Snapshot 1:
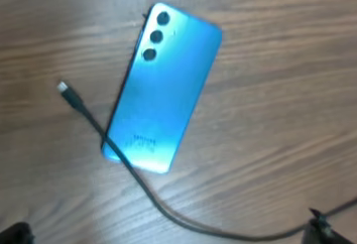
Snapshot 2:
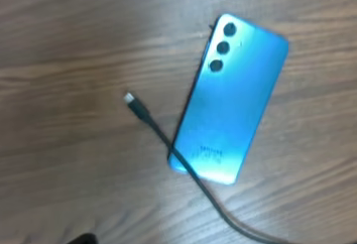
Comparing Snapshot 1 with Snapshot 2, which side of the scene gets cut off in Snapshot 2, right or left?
Right.
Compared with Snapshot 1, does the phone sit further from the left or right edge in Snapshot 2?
Left.
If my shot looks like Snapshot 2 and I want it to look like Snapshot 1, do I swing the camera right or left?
Right.
